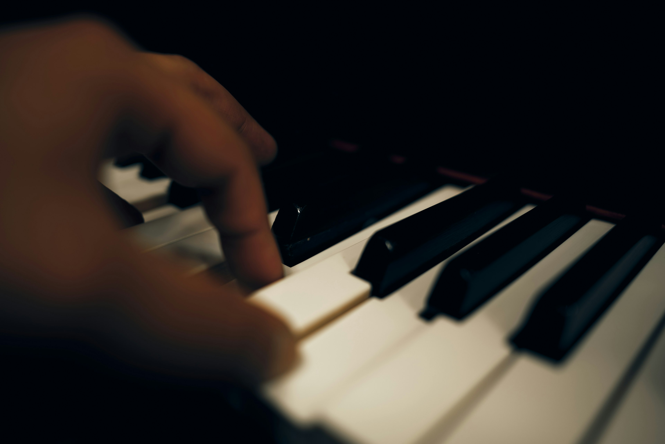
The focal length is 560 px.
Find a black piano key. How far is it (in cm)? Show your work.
Position in the image: (433, 235)
Edges: (359, 276), (516, 188)
Size in the image = sqrt((516 - 359)^2 + (276 - 188)^2) = 180 px
Physical size ≈ 6.8 cm
Depth = focal length * physical size / size in the image = 560 * 6.8 / 180 = 21.2 cm
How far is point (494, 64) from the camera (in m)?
0.247
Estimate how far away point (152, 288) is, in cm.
14.8
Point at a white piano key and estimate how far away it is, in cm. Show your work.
Position in the image: (352, 343)
Edges: (278, 406), (532, 205)
Size in the image = sqrt((532 - 278)^2 + (406 - 205)^2) = 324 px
Physical size ≈ 9.6 cm
Depth = focal length * physical size / size in the image = 560 * 9.6 / 324 = 16.6 cm
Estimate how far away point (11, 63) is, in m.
0.137
